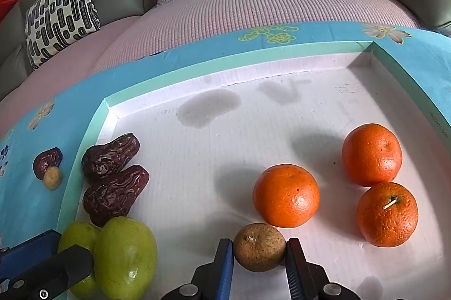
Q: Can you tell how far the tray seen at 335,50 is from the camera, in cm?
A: Depth: 19.2 cm.
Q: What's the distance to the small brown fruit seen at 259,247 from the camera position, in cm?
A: It's roughly 10.8 cm from the lens.
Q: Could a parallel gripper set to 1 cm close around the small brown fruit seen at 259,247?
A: no
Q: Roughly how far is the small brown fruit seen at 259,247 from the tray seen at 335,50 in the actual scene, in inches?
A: Roughly 7.6 in.
